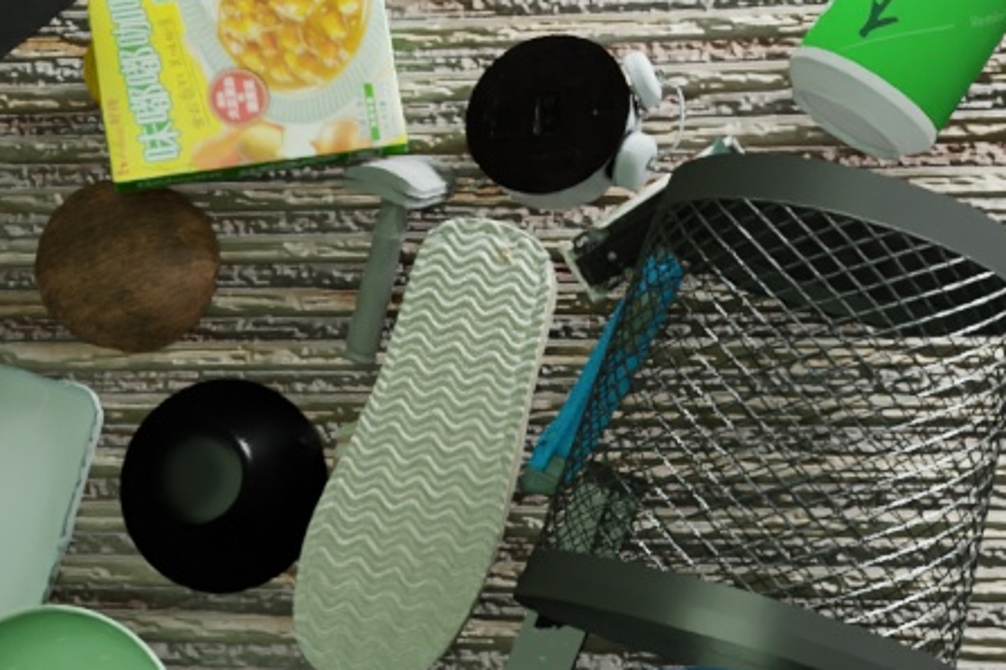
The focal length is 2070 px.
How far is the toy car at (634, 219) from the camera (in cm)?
113.1
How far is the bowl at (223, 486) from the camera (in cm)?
115.5
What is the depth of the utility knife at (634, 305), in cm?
111.9
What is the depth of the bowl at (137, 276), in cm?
119.6
